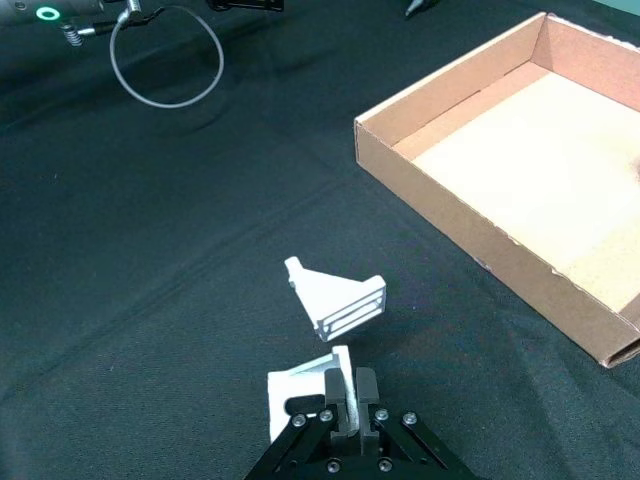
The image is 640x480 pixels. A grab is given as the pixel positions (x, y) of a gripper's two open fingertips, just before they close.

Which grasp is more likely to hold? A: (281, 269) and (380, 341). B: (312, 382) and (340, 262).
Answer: A

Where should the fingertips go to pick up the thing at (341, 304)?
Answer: [[259, 295], [415, 325]]

